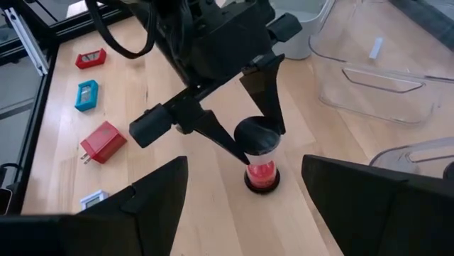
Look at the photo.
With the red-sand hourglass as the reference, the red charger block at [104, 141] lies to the left in the picture.
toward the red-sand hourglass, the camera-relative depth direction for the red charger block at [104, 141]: closer
